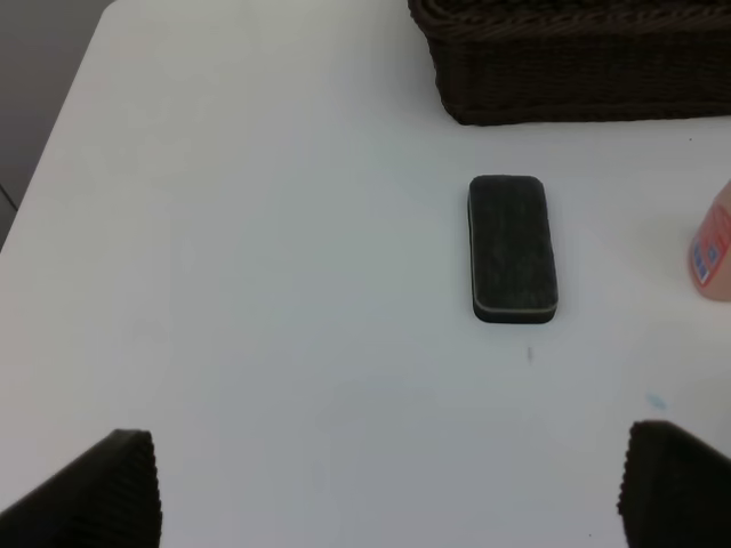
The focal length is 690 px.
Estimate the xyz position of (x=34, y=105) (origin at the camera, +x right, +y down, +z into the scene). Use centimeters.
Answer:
(-35.6, -18.3, 73.9)

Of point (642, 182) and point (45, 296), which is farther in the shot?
point (642, 182)

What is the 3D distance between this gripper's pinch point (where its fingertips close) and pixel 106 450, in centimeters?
4.7

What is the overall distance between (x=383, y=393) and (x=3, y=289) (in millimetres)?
255

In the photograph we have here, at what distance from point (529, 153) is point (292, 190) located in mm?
173

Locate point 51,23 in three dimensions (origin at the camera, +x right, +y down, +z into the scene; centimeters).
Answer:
(-30.3, -24.2, 66.2)

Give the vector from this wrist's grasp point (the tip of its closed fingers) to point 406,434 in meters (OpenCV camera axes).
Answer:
(0.016, 0.057, 0.263)

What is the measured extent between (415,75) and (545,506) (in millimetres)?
346

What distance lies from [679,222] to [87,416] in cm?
39.1

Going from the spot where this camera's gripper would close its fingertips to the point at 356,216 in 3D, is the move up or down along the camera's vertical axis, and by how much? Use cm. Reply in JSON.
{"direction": "up", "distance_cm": 7.3}

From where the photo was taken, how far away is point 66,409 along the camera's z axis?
15.77 inches

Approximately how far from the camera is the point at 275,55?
0.575 metres

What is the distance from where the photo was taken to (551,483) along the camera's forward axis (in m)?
0.369

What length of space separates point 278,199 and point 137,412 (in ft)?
0.569

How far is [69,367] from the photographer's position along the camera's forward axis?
41.6 cm

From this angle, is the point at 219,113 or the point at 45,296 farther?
the point at 219,113

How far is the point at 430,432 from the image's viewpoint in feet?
1.269

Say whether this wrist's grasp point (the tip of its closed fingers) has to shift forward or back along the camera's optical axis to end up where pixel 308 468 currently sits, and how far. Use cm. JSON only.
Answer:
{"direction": "forward", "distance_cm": 25.3}

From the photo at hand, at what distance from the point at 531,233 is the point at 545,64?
11.6 cm

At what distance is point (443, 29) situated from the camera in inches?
17.23

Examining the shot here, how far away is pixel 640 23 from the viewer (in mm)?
423

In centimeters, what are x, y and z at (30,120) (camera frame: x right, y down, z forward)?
(-36.8, -17.1, 75.4)

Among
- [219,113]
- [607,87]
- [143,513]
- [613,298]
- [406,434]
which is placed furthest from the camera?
[219,113]

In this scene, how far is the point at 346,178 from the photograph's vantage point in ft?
1.629

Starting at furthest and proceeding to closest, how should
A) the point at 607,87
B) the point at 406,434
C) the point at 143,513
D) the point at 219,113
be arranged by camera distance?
the point at 219,113, the point at 607,87, the point at 406,434, the point at 143,513

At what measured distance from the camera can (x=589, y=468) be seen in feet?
1.224

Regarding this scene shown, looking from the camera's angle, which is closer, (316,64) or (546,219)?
(546,219)
